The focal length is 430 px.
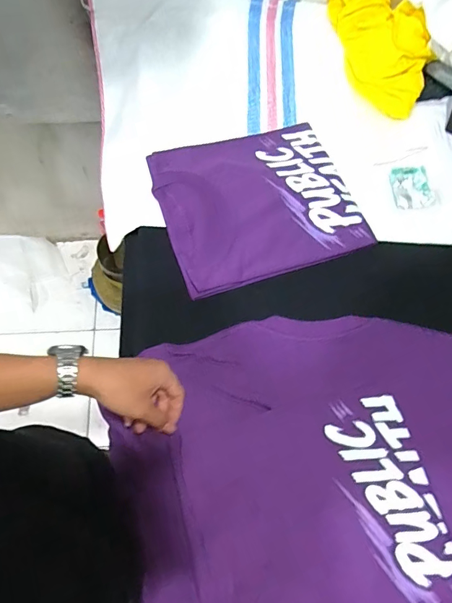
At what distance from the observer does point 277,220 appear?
27.87 inches

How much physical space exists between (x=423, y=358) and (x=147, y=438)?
1.344ft

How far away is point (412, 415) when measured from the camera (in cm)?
58.7

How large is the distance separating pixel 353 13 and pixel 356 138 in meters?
0.280

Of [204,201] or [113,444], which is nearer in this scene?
[113,444]

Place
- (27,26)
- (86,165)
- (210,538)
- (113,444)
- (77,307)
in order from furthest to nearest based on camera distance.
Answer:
(77,307) → (86,165) → (27,26) → (113,444) → (210,538)

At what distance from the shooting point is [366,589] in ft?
1.667

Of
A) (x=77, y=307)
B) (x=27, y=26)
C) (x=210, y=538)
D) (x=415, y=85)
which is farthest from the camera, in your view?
(x=77, y=307)

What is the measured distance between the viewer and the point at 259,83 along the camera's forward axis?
85.7cm

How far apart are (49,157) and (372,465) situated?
3.666ft

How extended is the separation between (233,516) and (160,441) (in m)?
0.135

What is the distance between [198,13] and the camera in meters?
0.856

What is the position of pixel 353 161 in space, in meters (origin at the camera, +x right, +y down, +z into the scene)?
(0.231, -0.253, 0.772)

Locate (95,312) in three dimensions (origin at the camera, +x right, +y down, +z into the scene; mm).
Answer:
(-456, 38, 1493)

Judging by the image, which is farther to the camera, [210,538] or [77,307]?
[77,307]

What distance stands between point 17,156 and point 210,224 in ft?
2.534

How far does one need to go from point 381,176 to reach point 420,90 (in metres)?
0.187

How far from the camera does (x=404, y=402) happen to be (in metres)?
0.595

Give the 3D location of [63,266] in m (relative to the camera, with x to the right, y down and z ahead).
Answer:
(-0.581, -0.125, 1.524)

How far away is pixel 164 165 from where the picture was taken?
724 millimetres

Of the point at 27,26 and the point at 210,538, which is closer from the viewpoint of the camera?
the point at 210,538

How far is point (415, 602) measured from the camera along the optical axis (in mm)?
504

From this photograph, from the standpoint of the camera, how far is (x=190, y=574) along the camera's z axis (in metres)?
0.507
